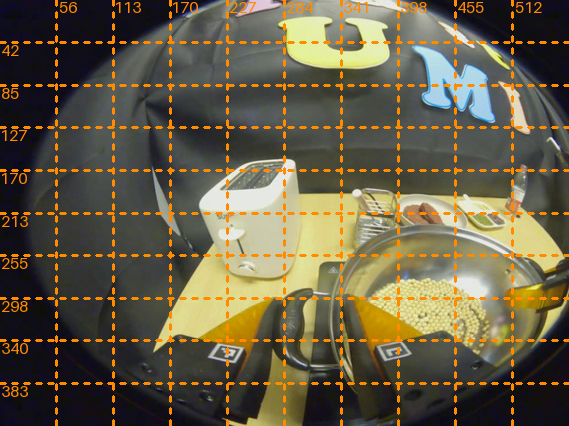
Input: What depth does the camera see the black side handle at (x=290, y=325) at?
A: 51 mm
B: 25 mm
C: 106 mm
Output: C
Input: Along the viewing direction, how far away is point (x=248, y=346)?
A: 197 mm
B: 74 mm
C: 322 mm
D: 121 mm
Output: B
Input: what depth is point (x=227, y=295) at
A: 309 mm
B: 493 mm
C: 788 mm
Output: A
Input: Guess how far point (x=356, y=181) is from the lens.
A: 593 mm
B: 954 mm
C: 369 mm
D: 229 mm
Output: A
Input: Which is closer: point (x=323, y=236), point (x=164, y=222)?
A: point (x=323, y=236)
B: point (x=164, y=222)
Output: A
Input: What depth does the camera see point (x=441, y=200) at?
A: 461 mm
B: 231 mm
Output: A
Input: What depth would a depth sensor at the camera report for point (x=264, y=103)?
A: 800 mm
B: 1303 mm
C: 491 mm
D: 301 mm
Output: C
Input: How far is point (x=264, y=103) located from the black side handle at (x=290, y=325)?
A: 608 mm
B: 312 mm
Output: A
